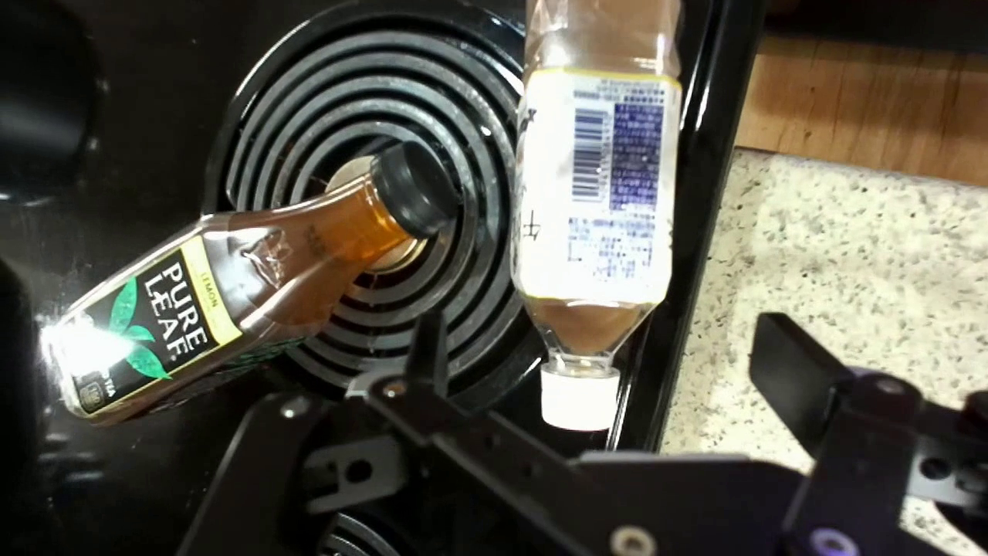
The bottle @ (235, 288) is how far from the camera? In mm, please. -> 244
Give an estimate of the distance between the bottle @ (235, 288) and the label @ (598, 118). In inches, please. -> 6.6
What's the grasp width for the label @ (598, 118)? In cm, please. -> 6.0
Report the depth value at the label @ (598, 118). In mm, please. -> 207
